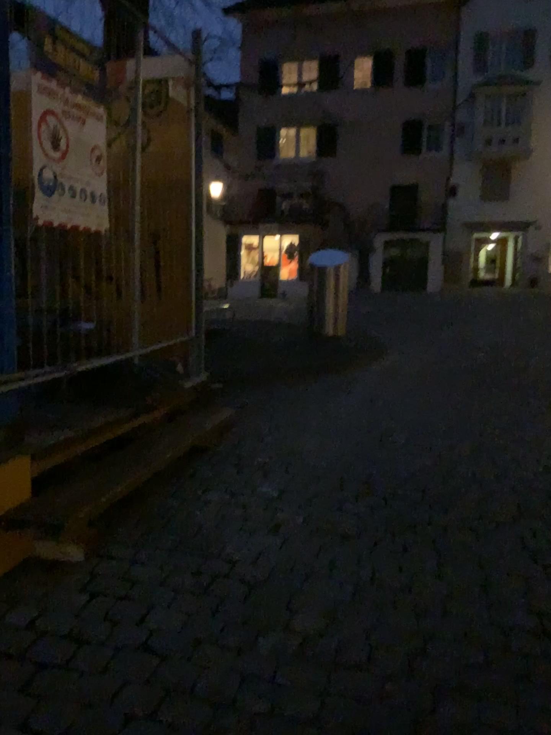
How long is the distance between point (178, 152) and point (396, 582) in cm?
298

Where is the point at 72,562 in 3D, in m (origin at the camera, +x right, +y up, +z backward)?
(-0.81, -0.81, -2.45)

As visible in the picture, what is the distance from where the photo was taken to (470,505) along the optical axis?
10.5 feet

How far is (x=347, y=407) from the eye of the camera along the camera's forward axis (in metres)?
4.86

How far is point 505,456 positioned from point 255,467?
5.40 feet

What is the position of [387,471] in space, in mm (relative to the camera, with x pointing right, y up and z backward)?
(671, -661, -3633)

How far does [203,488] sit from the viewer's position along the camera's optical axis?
10.7ft

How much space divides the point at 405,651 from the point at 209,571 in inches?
32.2

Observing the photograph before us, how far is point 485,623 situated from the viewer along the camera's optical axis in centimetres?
221

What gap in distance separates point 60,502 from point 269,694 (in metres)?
1.12

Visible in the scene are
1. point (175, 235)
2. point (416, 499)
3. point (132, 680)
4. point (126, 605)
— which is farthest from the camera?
point (175, 235)

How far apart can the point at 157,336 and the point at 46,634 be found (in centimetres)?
211

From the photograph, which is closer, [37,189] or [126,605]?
[126,605]

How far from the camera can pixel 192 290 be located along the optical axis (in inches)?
177

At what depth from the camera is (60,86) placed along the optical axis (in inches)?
104

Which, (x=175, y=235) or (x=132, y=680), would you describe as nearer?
(x=132, y=680)

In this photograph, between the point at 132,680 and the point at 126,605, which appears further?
the point at 126,605

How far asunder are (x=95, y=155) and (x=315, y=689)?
2454 millimetres

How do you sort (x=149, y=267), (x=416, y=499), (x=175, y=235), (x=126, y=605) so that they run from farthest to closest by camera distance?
(x=175, y=235) → (x=149, y=267) → (x=416, y=499) → (x=126, y=605)

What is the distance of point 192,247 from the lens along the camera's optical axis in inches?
172

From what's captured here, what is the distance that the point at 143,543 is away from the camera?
2641 millimetres

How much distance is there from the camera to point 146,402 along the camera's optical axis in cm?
343

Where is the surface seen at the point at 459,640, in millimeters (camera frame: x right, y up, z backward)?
(635, -964, -2102)
